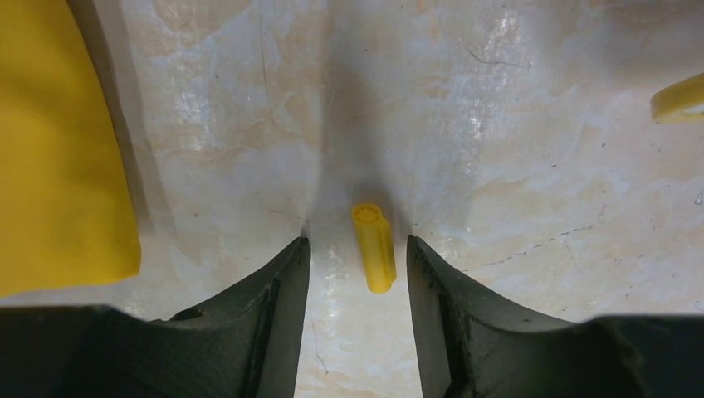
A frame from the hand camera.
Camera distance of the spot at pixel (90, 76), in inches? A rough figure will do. Depth: 4 in.
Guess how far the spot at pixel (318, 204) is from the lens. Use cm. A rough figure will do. 14 cm or so.
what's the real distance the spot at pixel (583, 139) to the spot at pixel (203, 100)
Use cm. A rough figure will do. That's roughly 13 cm.
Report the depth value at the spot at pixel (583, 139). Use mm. Looks like 130 mm.
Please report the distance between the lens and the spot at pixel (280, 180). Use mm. It's roughly 135 mm from the lens.
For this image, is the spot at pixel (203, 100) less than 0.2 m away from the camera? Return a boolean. true
